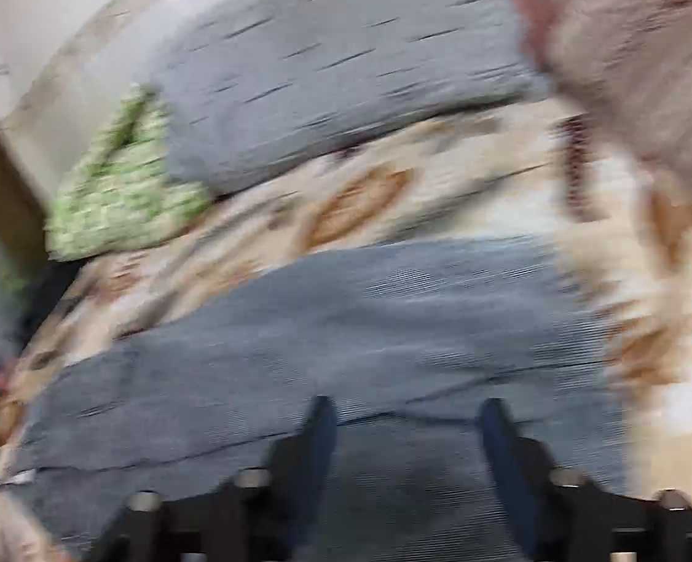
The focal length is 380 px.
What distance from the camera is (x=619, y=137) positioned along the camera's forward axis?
32.9 centimetres

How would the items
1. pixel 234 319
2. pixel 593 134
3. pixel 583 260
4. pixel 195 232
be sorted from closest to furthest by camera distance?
pixel 583 260 → pixel 234 319 → pixel 593 134 → pixel 195 232

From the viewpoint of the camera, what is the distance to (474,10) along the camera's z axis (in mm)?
452

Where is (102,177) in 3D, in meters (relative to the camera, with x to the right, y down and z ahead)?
(-0.520, -0.222, 0.660)

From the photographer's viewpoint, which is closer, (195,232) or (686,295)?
(686,295)

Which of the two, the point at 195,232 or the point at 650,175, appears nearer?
the point at 650,175

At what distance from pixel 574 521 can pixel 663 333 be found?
196mm

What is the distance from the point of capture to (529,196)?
1.098ft

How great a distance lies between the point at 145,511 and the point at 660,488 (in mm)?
226

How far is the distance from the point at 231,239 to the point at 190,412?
11.67 inches

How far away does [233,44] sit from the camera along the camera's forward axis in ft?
1.705

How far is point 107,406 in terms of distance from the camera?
0.308 metres

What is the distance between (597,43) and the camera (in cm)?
35.1

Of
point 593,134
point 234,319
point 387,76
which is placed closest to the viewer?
point 234,319

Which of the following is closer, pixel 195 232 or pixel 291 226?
pixel 291 226

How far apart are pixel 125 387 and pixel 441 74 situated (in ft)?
1.846

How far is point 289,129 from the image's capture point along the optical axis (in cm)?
55.2

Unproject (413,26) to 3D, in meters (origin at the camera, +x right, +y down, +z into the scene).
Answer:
(0.086, -0.389, 0.474)

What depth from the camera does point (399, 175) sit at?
460mm

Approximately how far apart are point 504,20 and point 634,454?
603 millimetres

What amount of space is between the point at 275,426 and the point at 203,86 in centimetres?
55.2

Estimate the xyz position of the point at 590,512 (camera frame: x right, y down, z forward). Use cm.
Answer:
(4.8, 4.7, 5.5)

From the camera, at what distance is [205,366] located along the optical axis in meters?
0.280
